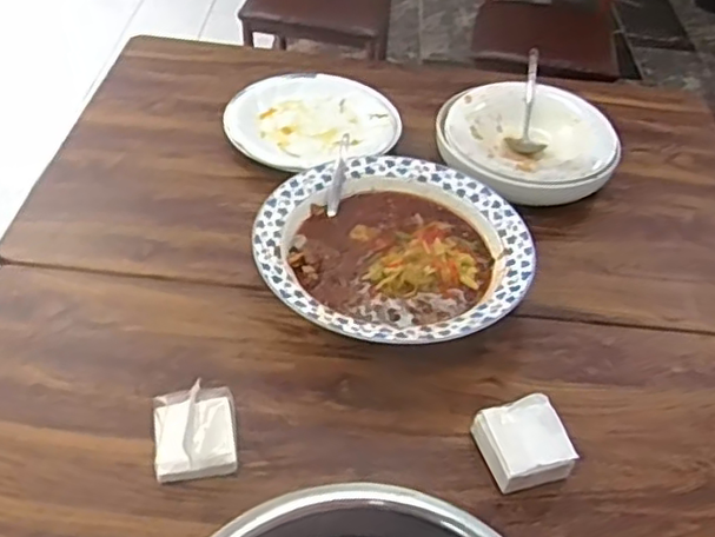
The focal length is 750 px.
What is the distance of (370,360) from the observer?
3.204 ft

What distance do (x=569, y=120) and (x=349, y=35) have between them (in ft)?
4.066

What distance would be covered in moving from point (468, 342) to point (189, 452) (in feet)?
1.304

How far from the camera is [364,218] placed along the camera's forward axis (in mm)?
1109

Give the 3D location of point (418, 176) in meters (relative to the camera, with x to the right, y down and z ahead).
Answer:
(0.095, -0.143, 1.154)

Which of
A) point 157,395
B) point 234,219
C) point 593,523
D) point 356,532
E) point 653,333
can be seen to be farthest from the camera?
point 234,219

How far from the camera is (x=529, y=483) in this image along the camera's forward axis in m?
0.845

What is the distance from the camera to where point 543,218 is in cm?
120.8

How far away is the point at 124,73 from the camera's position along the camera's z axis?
1420mm

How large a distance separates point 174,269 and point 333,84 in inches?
20.03

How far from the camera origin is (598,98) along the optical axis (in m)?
1.400

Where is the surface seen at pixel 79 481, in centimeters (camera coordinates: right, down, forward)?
(-30.7, 23.5, 82.9)

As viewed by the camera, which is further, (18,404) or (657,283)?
(657,283)

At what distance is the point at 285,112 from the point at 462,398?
0.635m

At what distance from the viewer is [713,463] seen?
0.896m

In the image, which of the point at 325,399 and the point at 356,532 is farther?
the point at 325,399

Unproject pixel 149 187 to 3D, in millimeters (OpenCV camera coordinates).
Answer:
(-333, -129, 1199)

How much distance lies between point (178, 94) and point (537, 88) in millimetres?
656

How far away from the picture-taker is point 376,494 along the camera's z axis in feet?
2.367

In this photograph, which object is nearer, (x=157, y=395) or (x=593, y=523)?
(x=593, y=523)

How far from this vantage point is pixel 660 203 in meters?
1.236

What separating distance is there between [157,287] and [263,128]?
1.276ft

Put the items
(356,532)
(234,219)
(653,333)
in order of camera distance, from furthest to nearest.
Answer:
(234,219) > (653,333) > (356,532)
